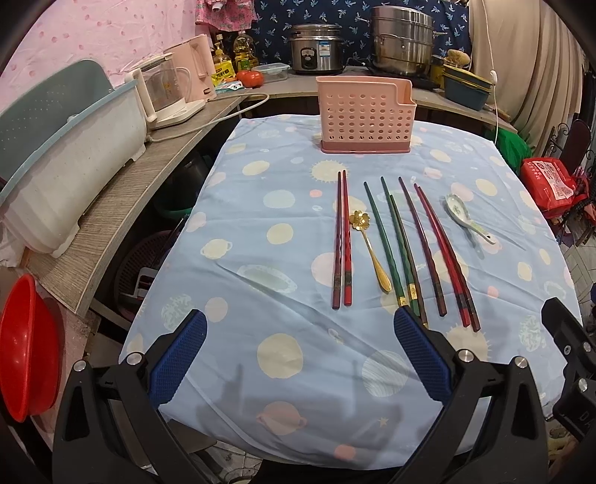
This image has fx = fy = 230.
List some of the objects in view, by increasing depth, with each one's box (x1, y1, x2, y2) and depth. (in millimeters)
1. chopstick: [414, 184, 481, 332]; 197 mm
2. chopstick: [398, 177, 447, 317]; 205 mm
3. chopstick: [364, 182, 407, 307]; 219 mm
4. chopstick: [390, 195, 428, 328]; 222 mm
5. chopstick: [381, 176, 420, 316]; 222 mm
6. chopstick: [332, 171, 342, 310]; 249 mm
7. chopstick: [342, 170, 352, 306]; 280 mm
8. white ceramic spoon: [446, 194, 496, 244]; 294 mm
9. gold spoon: [349, 211, 391, 293]; 297 mm
10. pink plastic basket: [317, 76, 416, 154]; 351 mm
11. red tomato: [240, 71, 264, 88]; 716 mm
12. cooking oil bottle: [212, 34, 235, 86]; 720 mm

